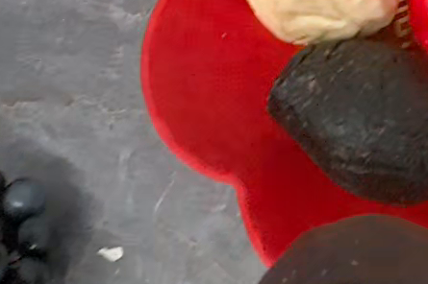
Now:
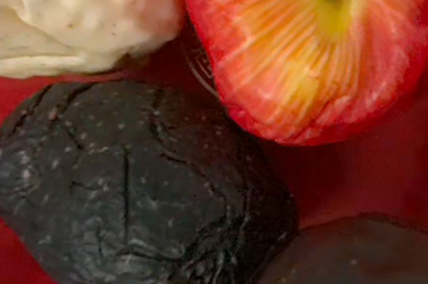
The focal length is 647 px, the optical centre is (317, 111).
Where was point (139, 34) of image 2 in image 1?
[379, 11]
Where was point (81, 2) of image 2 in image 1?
out of view
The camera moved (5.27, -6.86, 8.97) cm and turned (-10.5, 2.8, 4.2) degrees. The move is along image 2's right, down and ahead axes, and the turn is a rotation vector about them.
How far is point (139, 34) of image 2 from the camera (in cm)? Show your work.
In image 1: (379, 11)
Lens distortion: small, but non-square pixels can throw off triangulation
Estimated depth ≈ 16.5 cm
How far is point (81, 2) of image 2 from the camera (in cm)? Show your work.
In image 1: out of view, so can't triangulate
Estimated depth ≈ 15.1 cm
